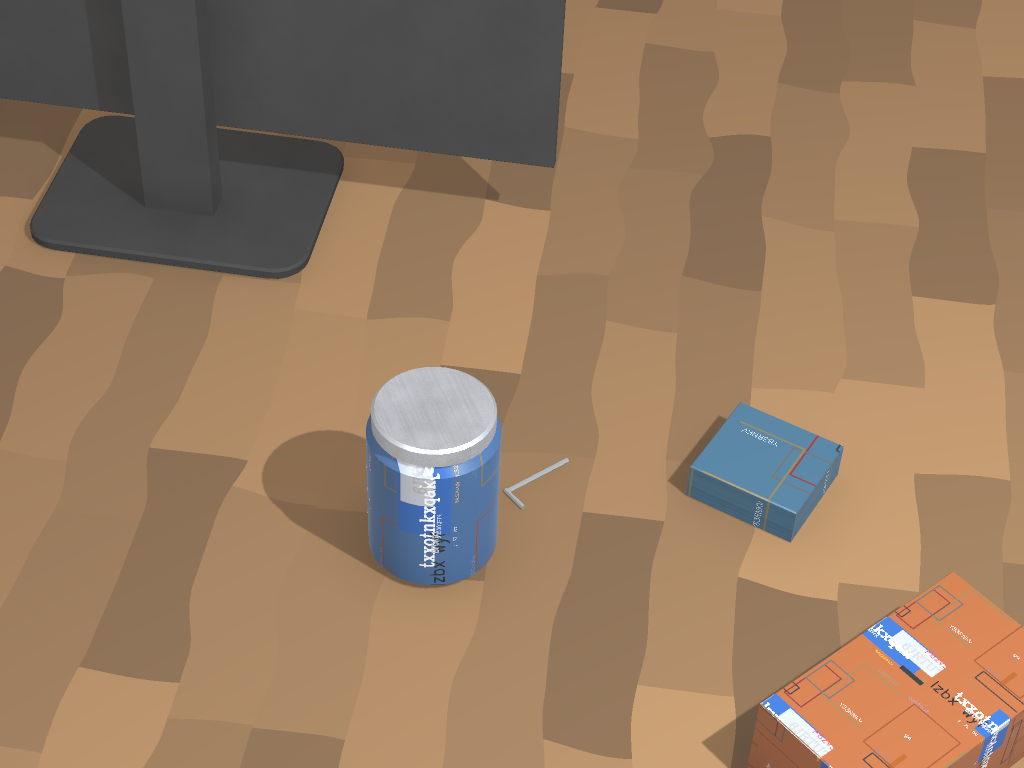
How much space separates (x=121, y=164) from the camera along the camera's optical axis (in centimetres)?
156.4

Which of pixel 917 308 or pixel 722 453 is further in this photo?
pixel 917 308

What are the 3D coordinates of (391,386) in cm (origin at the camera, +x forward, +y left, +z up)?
(122.1, 7.5, -0.2)

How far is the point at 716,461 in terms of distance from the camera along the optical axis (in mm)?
1316

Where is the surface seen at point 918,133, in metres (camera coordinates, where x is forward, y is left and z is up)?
(1.651, -0.344, 0.212)

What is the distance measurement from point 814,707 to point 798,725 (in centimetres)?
1.7

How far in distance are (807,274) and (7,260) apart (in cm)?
61.4

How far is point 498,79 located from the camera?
1422mm

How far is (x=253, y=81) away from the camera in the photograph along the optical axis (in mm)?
1459

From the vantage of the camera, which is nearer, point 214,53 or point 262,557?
point 262,557

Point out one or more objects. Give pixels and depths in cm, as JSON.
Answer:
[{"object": "monitor", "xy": [266, 83], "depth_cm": 145.8}, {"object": "jar", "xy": [433, 475], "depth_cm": 119.1}]

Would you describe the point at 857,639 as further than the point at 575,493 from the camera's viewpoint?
No

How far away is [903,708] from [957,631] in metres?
0.071

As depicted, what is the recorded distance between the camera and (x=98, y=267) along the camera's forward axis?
1.486m

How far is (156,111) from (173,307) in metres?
0.147

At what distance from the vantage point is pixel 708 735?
1.186m

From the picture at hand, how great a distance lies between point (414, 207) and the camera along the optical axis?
1553mm

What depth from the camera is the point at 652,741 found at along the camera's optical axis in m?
1.182
